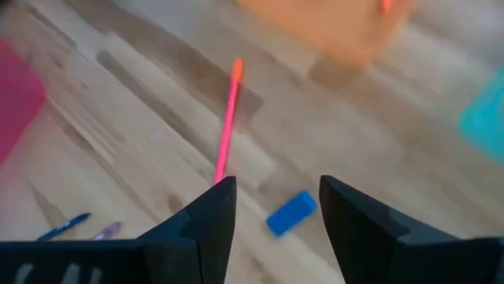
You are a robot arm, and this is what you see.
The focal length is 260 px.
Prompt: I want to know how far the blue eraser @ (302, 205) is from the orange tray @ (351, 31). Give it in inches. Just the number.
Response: 6.9

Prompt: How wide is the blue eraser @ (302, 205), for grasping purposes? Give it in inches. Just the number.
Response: 0.8

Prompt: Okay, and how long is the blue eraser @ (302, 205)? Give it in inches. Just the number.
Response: 2.0

